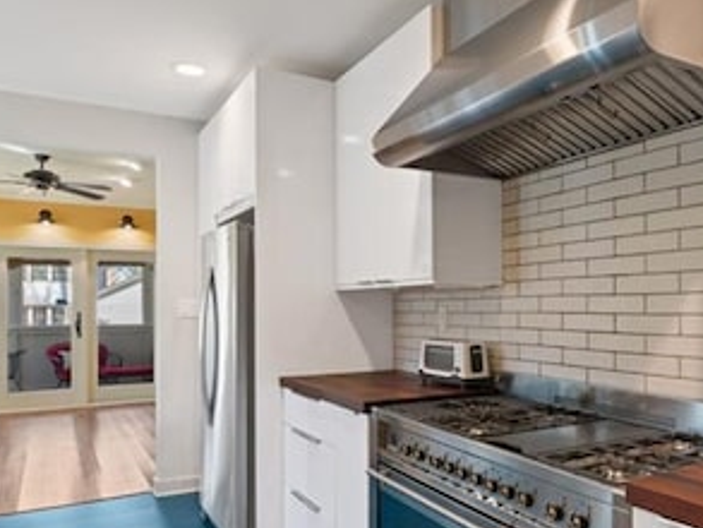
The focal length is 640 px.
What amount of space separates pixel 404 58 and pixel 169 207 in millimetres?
2625

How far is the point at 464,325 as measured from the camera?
9.57 feet

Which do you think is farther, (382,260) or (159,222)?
(159,222)

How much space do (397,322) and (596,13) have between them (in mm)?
2274

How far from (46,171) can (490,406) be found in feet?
17.4

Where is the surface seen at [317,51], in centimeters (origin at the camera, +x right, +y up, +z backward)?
(-13, 107, -344)

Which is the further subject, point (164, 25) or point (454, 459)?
point (164, 25)

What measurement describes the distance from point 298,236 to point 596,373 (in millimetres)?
1779

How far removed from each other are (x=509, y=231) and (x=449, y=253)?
11.7 inches

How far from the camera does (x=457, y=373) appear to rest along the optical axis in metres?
2.65

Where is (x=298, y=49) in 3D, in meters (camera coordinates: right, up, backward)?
(-0.23, 1.07, -3.43)

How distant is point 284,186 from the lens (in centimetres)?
338

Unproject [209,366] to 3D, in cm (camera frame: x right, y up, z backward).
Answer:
(-79, -61, -389)

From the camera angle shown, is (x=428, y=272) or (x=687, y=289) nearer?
(x=687, y=289)

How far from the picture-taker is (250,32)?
129 inches

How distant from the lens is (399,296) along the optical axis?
11.6ft

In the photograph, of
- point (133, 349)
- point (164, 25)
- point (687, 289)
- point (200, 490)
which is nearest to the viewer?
point (687, 289)

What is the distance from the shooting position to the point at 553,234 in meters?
2.37

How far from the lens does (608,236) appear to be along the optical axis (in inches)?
81.6

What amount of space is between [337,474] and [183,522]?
6.19ft

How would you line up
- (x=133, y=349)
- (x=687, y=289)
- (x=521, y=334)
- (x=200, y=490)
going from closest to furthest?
(x=687, y=289) → (x=521, y=334) → (x=200, y=490) → (x=133, y=349)

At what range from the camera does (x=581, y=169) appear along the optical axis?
2212mm

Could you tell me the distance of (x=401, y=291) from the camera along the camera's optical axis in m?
3.50
